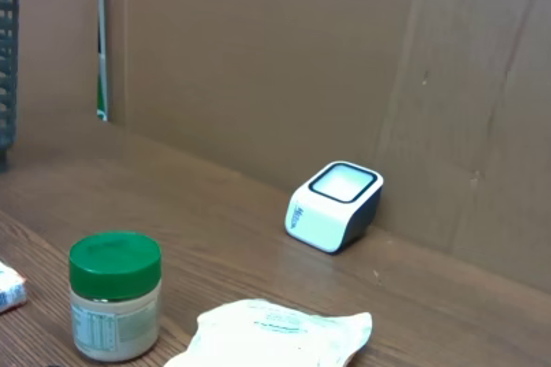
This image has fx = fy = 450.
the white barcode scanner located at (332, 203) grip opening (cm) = 10.9
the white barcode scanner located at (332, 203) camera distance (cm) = 57.0
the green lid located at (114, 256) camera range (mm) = 328
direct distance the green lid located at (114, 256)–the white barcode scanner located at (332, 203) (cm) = 30.4
